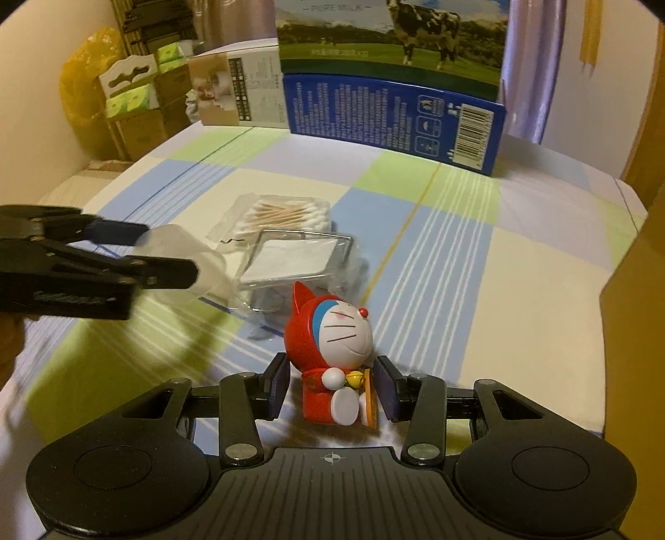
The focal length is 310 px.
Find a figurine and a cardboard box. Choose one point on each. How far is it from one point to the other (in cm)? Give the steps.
Figurine: at (326, 332), depth: about 12.6 cm
Cardboard box: at (236, 81), depth: about 37.5 cm
Offset in the image plane: about 35.2 cm
Depth offset = 37.5 - 12.6 = 24.9 cm
Straight-line distance = sqrt(offset in the image plane^2 + depth offset^2) = sqrt(35.2^2 + 24.9^2) = 43.1 cm
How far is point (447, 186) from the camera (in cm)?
30.3
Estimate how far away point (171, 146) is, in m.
0.418
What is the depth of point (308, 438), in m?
0.156
